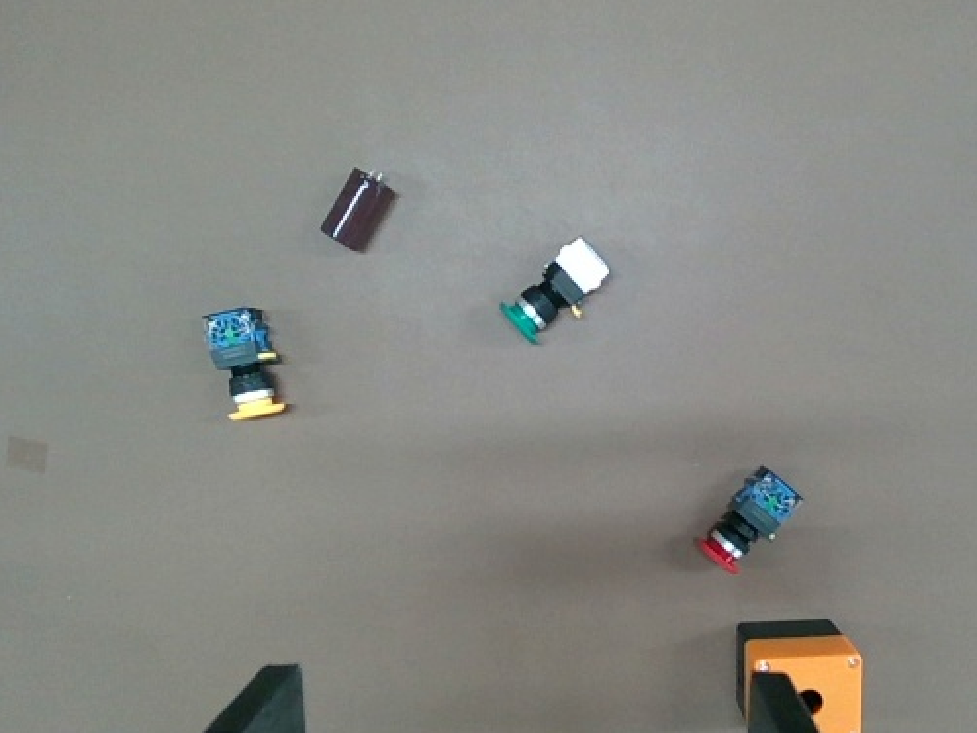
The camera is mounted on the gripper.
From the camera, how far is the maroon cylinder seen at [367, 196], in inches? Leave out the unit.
21
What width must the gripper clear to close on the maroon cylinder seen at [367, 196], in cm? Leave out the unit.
3
